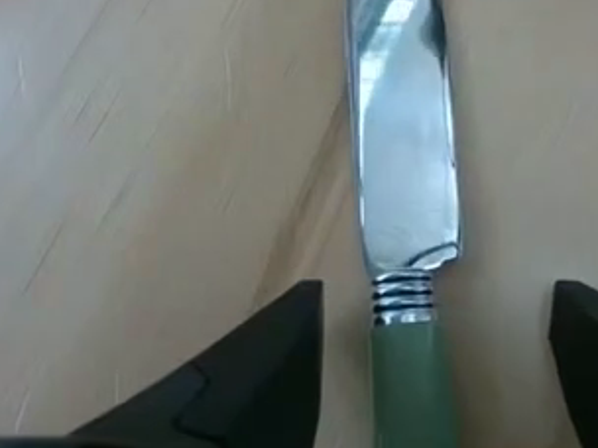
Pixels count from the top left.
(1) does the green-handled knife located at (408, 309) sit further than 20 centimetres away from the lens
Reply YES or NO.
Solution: NO.
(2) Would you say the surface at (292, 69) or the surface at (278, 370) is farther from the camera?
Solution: The surface at (292, 69).
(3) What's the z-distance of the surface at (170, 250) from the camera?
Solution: Approx. 11.7 centimetres.
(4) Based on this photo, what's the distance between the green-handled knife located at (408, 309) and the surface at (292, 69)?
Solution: Approx. 4.9 centimetres.
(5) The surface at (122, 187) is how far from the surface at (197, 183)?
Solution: Approx. 1.4 centimetres.
